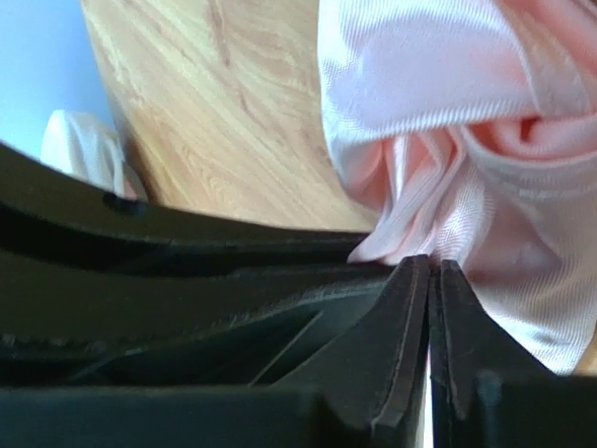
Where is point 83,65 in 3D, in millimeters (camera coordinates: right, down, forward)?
(-197, -150, 658)

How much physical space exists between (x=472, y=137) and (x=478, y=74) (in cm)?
1.1

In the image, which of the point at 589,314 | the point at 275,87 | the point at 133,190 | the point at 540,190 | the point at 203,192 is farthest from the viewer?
the point at 133,190

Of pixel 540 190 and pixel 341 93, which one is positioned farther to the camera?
pixel 341 93

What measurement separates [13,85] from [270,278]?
1.857 ft

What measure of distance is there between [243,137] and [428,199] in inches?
7.48

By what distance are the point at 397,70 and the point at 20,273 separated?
76 mm

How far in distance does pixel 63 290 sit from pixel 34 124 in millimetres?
592

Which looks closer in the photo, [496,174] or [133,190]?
[496,174]

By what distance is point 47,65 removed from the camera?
0.646 m

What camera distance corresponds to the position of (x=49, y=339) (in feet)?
0.397

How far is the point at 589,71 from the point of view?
4.06 inches

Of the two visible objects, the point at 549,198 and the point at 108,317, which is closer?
the point at 549,198

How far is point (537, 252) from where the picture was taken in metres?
0.121

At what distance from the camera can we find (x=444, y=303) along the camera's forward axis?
0.109m

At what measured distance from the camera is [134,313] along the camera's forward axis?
13.6cm

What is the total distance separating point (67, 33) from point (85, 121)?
0.114 metres

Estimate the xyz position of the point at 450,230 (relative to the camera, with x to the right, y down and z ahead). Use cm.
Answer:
(3.2, 0.1, 13.2)

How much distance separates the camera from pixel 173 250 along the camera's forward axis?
154 mm

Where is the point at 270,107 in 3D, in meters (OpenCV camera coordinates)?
(-0.010, -0.046, 0.267)

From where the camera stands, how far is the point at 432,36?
0.114 m

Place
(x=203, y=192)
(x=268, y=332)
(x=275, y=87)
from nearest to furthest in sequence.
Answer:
(x=268, y=332) < (x=275, y=87) < (x=203, y=192)

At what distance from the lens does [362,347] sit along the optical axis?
93 mm
